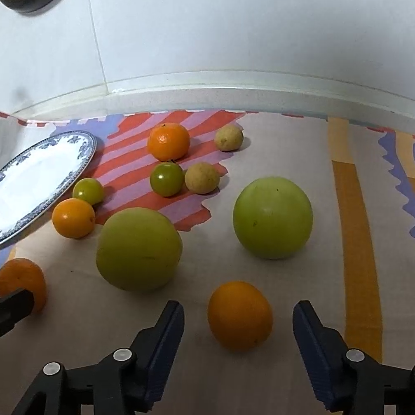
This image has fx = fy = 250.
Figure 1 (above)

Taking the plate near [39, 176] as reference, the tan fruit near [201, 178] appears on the right side in the photo.
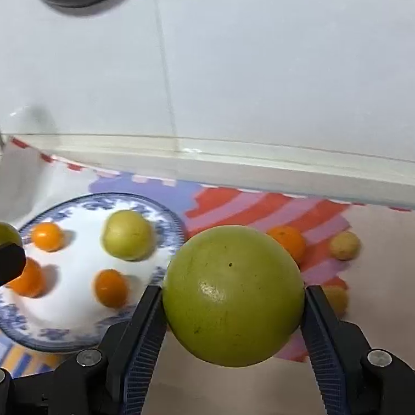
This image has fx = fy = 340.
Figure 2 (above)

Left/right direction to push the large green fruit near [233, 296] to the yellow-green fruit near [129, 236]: left.
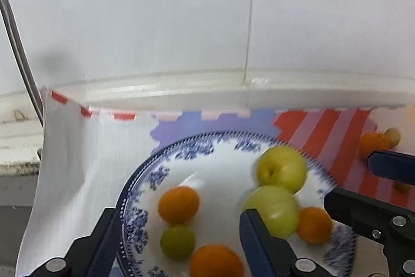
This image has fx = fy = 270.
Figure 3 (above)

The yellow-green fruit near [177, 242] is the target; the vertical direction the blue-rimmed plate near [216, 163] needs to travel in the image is down.
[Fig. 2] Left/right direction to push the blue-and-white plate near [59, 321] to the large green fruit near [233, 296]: right.
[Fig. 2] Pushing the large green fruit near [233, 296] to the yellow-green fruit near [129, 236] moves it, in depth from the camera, farther
